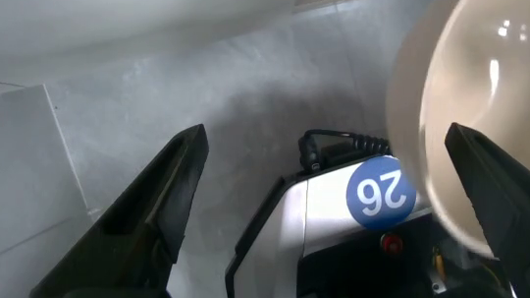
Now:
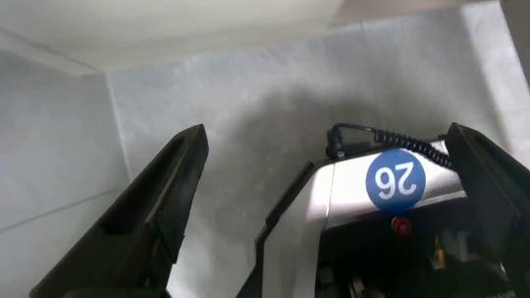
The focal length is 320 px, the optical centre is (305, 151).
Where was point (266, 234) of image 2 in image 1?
[236, 265]
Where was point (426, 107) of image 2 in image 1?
hidden
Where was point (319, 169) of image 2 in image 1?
[291, 187]
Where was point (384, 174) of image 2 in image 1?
[367, 187]
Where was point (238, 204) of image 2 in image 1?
[213, 219]
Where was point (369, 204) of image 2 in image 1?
[352, 222]
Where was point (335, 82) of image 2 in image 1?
[310, 75]
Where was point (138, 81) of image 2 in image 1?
[82, 92]
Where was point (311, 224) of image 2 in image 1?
[286, 251]
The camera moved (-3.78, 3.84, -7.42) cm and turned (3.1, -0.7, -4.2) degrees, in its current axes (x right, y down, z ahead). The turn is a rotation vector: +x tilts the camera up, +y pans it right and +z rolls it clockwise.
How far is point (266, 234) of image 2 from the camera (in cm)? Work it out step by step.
In image 1: (236, 265)
Lens distortion: small
Corrected for the turn = (236, 265) rotated by (-3.1, 0.7, 4.2) degrees = (230, 279)
Parallax in y = 279 - 234 = 45 px
Pixels from centre = 279 - 151 = 128 px
Depth = (focal length * move down - pixels from centre * move ahead) / parallax = (320 * 3.84 - 128 * (-7.42)) / 45 = (1228.8 - (-949.76)) / 45 = 2178.56 / 45 = 48.4 cm
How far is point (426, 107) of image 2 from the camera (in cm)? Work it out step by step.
In image 1: hidden, so can't triangulate
Depth ~ 72.8 cm
